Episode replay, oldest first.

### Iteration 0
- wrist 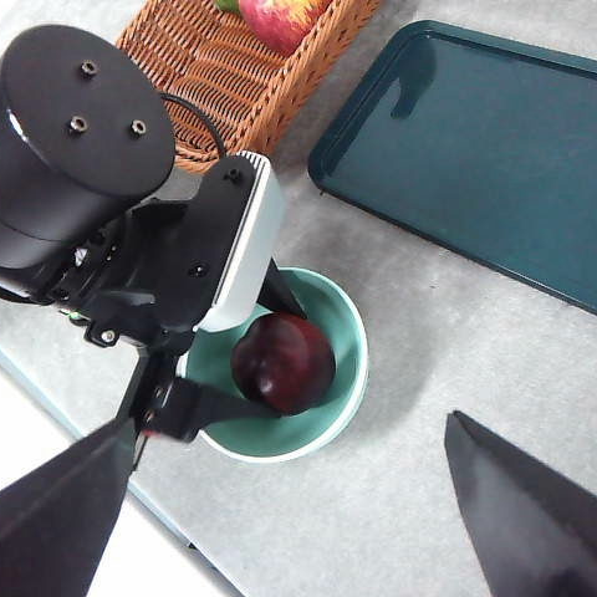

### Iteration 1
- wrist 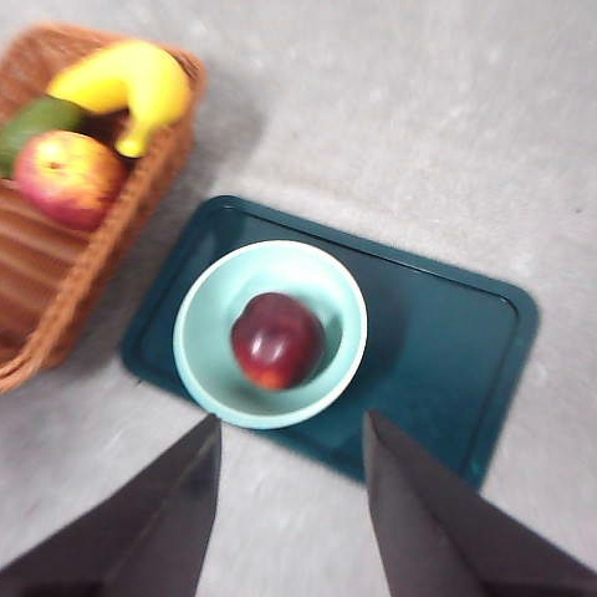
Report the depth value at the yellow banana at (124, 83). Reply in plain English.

It's about 42.3 cm away.

